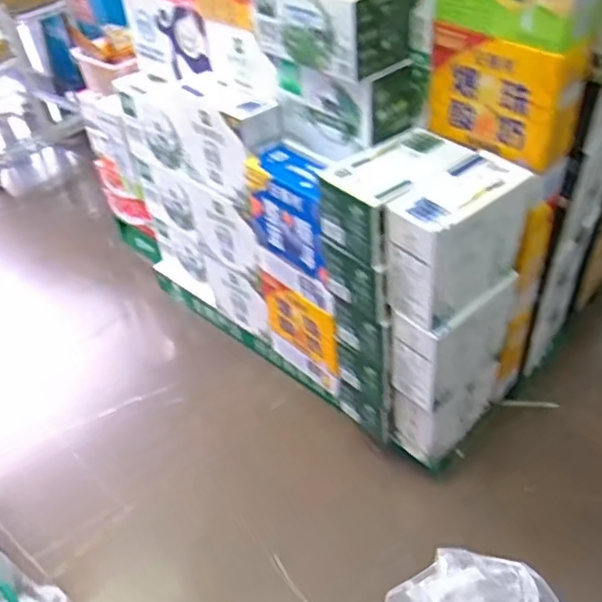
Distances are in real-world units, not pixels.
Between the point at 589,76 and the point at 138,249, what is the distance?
163.1 centimetres

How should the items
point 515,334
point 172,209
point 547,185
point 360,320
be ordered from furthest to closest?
point 172,209 > point 515,334 > point 360,320 > point 547,185

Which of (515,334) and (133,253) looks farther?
(133,253)

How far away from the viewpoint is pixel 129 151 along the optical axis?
1.793 m

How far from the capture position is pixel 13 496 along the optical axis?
5.935ft

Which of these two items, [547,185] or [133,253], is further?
[133,253]

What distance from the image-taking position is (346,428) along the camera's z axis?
1825mm

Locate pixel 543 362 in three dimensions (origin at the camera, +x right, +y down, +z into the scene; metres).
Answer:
(0.676, 0.173, 1.665)

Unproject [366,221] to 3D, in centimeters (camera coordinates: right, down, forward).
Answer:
(11.8, -14.1, 110.3)

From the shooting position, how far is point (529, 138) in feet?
3.593

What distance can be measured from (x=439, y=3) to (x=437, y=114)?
200mm

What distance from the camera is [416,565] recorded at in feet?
5.036

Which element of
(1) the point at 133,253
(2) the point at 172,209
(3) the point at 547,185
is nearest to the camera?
(3) the point at 547,185

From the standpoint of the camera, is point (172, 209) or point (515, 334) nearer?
point (515, 334)

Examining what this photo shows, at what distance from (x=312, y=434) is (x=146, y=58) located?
1120mm

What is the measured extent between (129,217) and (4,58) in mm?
843

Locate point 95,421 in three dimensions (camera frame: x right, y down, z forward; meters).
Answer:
(-0.575, 0.341, 1.785)

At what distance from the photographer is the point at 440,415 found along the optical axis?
4.379ft

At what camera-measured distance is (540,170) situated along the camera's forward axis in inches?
44.41

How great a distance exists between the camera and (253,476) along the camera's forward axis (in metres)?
1.625

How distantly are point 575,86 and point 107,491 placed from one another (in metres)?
1.475

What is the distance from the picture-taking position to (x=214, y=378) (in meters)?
1.856

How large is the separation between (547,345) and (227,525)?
966 millimetres
